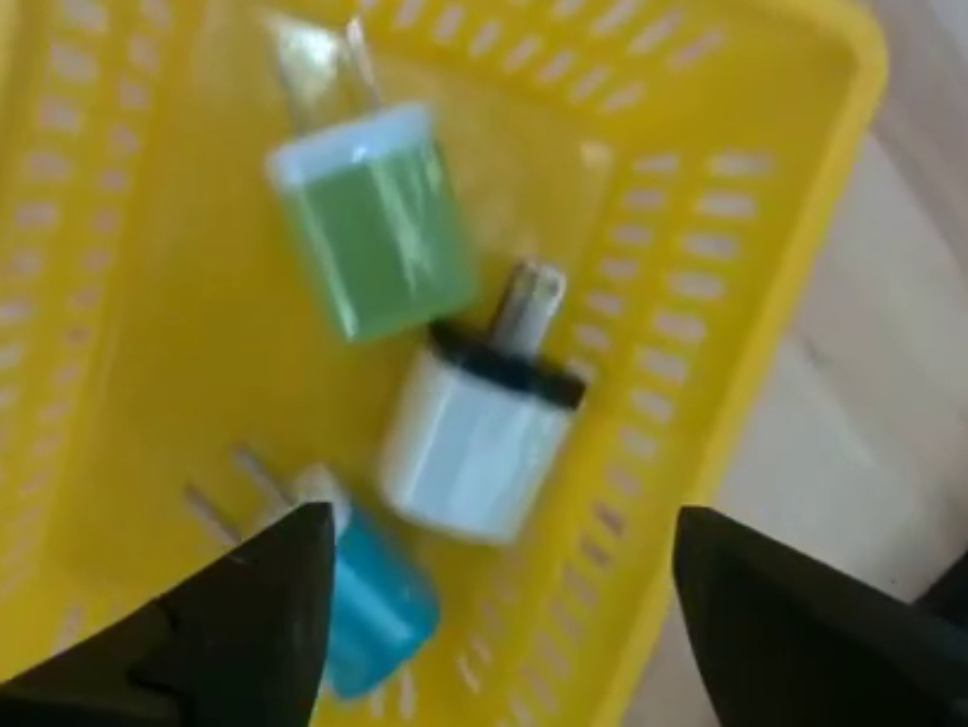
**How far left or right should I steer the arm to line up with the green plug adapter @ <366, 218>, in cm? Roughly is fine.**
2cm left, approximately.

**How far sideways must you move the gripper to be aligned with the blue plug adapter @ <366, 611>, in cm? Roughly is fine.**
2cm left.

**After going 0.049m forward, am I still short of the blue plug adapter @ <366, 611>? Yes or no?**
no

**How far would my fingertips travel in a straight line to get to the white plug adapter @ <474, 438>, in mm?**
Approximately 32mm.

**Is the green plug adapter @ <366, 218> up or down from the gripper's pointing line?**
Move the gripper up.

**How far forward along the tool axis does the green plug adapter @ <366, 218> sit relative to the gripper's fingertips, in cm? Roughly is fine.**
3cm along the approach axis.

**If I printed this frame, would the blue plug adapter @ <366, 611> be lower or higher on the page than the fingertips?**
The blue plug adapter @ <366, 611> is lower in the frame.

